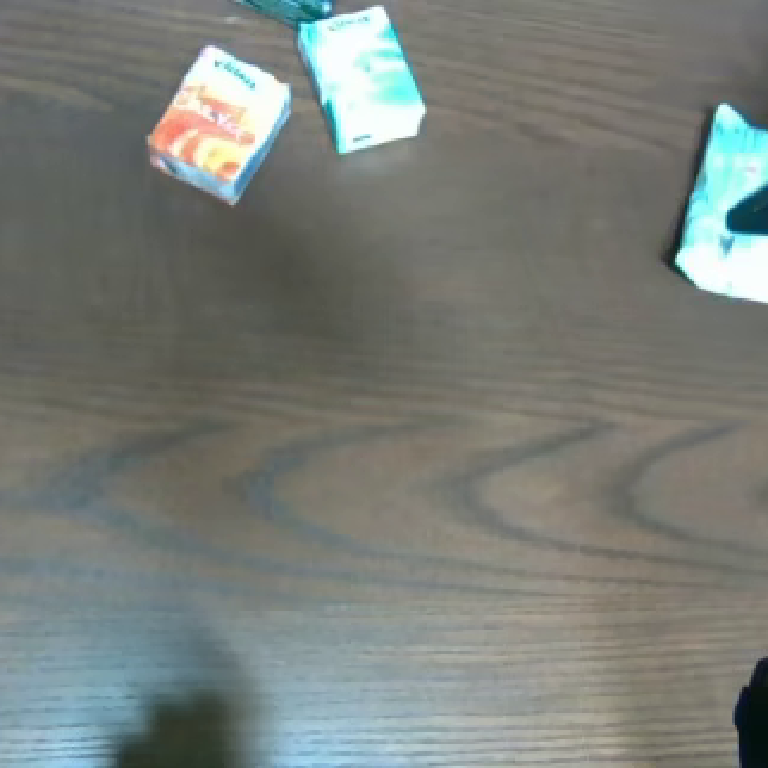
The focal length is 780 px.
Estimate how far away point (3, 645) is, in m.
0.370
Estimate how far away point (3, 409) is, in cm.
39.2
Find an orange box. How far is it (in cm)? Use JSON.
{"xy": [215, 132], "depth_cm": 41.4}
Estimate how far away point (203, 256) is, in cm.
42.8
